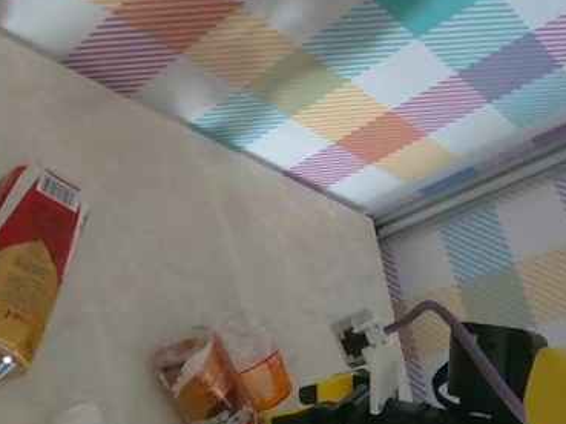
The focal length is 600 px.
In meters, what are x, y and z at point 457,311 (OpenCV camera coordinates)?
(0.250, 0.141, 0.917)

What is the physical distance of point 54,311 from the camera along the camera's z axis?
1.534 feet

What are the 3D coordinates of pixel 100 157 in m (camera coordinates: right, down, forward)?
(-0.176, -0.052, 0.566)

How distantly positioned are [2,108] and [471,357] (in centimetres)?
43.4

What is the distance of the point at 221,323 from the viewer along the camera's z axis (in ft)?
1.885

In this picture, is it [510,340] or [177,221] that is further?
[177,221]

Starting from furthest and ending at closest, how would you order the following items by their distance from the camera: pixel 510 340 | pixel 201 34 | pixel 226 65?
pixel 226 65, pixel 201 34, pixel 510 340

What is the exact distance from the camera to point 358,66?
2.164ft

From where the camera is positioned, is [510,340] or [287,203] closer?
[510,340]

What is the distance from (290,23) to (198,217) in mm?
223

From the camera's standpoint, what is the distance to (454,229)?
3.123ft

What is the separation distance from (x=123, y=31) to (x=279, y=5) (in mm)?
153

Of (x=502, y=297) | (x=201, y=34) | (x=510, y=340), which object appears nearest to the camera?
(x=510, y=340)

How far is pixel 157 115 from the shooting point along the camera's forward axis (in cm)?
65.7

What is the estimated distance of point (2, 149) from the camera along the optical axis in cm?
48.2

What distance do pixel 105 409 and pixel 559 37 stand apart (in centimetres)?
58.7

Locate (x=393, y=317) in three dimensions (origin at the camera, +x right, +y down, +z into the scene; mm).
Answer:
(155, 148, 895)

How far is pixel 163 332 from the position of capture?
0.547 meters

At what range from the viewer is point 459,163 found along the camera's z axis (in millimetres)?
886

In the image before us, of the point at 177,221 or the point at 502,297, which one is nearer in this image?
the point at 177,221

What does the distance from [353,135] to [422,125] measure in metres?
0.088

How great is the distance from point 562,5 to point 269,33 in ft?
0.979

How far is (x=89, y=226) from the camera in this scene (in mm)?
525
